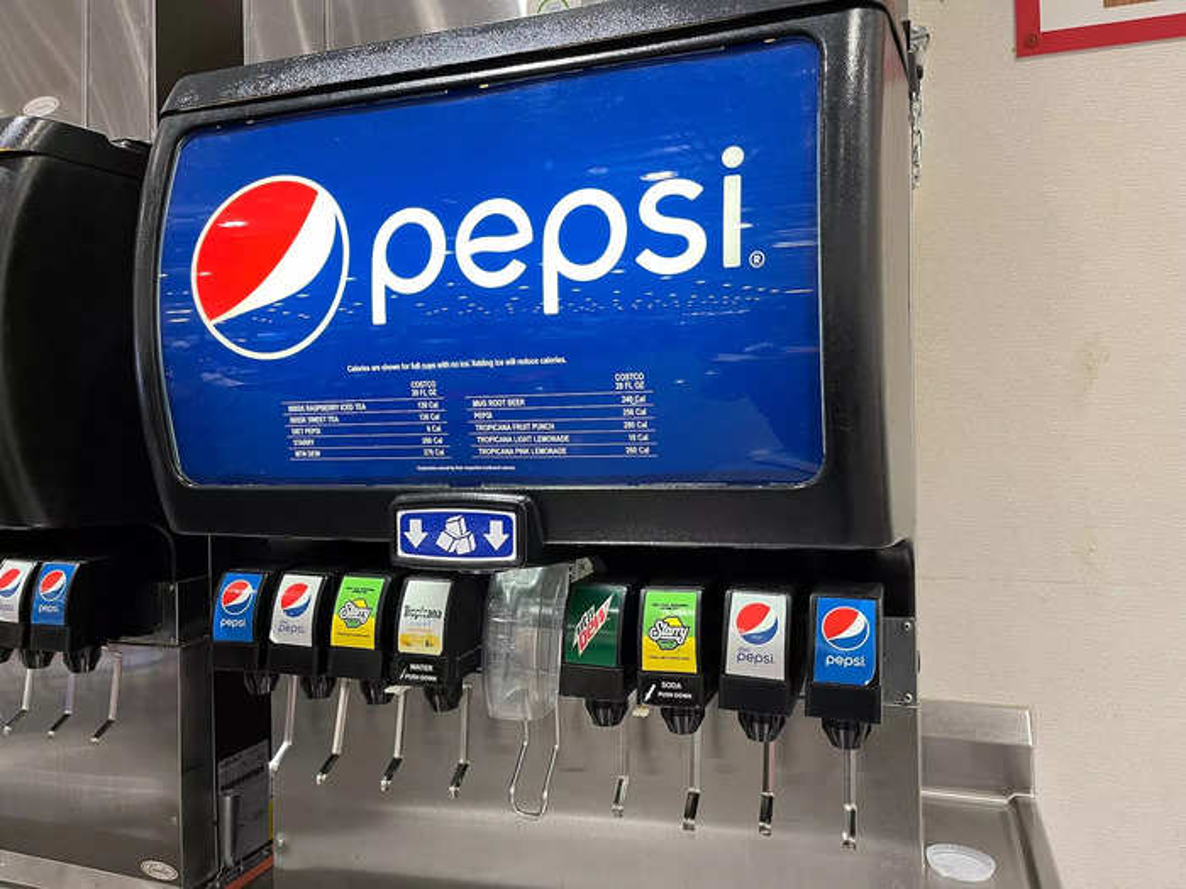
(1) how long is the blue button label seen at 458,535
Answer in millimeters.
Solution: Roughly 125 mm.
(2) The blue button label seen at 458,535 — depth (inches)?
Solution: Roughly 48.2 in.
